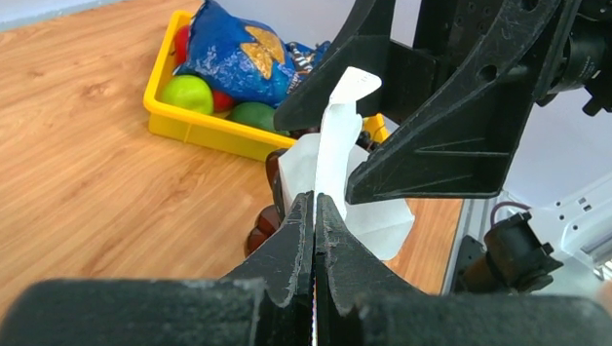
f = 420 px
**Question:** Checking: how far is pixel column 374, row 99 from my camera right now? In cm, please. Round it. Spell it out.
**Answer:** twenty-seven centimetres

**Question:** Pixel column 374, row 99 is how far from pixel column 488, row 237? In cm, please. Round it. Spell it out.
**Answer:** thirty-eight centimetres

**Question:** Could you figure out which of pixel column 156, row 80 and pixel column 260, row 19 is farther away?
**Answer:** pixel column 260, row 19

**Question:** How far away does pixel column 186, row 136 sit from the point where this was shot? In cm, please. Round it. Spell it out.
**Answer:** fifty-seven centimetres

**Question:** Distance, pixel column 156, row 80 to pixel column 383, row 276? In cm, please. Round it. Spell it out.
**Answer:** fifty-three centimetres

**Question:** Give me the range from the camera to pixel column 383, row 276. In cm, please. Round it. Spell it out.
**Answer:** eight centimetres

**Question:** Where along the depth axis is pixel column 474, row 279, counting from the camera? In cm, please. Round it. Spell it out.
**Answer:** sixty centimetres

**Question:** How far is pixel column 474, row 279 located from pixel column 260, row 19? In cm, please. Round it. Spell it out.
**Answer:** sixty-six centimetres

